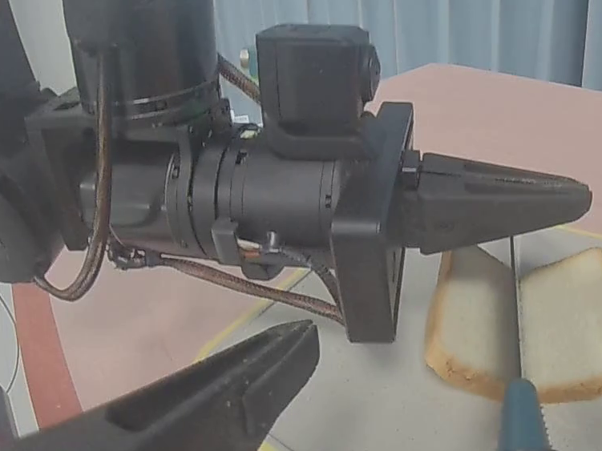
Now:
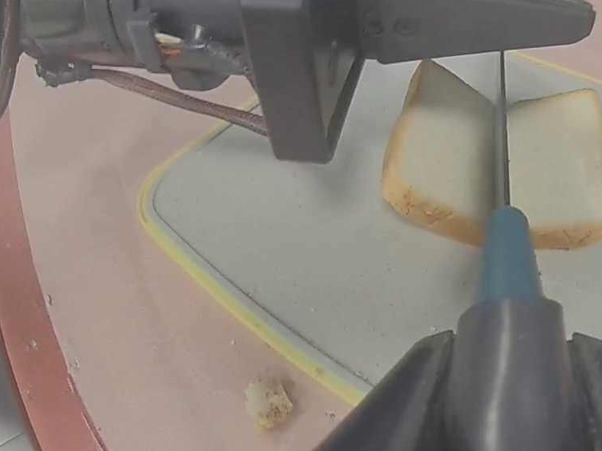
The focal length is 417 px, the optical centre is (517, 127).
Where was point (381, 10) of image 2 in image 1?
[423, 215]
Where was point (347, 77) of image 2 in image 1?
[399, 268]
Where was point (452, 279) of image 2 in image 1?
[491, 434]
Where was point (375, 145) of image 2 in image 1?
[409, 319]
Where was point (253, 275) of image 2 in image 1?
[313, 443]
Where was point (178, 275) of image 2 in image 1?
hidden
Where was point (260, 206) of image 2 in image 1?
[311, 380]
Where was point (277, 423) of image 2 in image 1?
out of view
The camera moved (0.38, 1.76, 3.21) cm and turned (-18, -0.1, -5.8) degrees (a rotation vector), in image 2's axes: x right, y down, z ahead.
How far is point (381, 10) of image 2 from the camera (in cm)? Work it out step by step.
Match in image 1: (423, 215)
Lens distortion: too large to triangulate
Depth by eye ≈ 11.4 cm
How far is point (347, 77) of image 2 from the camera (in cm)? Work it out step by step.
Match in image 1: (399, 268)
Lens distortion: too large to triangulate
Depth by eye ≈ 11.5 cm
